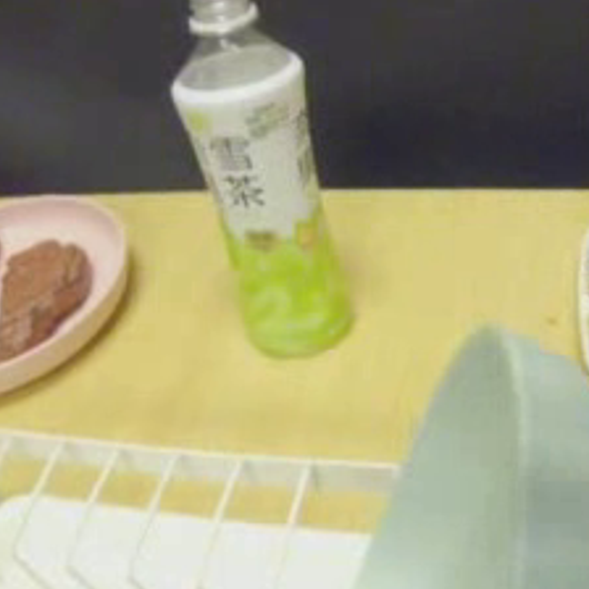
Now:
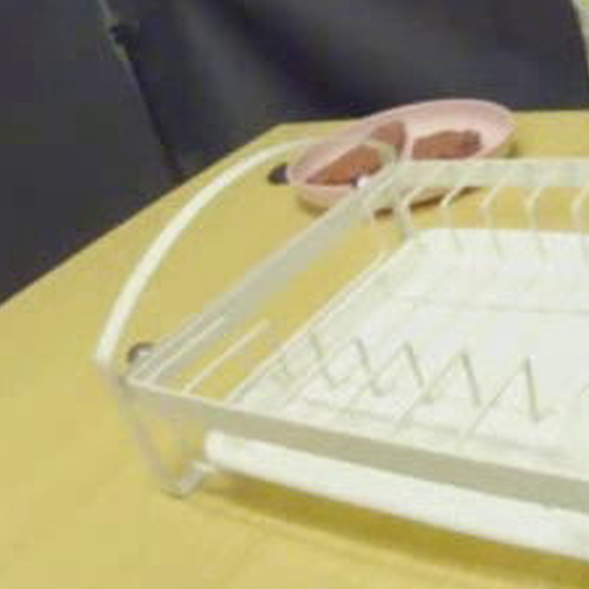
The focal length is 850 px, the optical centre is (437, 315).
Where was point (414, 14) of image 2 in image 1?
[5, 55]
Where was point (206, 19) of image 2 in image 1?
out of view
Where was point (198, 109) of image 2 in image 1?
out of view
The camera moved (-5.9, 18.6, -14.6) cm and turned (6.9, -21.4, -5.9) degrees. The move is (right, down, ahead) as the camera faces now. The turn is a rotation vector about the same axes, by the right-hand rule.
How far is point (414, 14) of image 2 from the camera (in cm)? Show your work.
Match in image 1: (5, 55)
Lens distortion: too large to triangulate
Depth ≈ 85.9 cm
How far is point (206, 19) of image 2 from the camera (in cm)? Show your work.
Match in image 1: out of view, so can't triangulate
Depth ≈ 95.1 cm
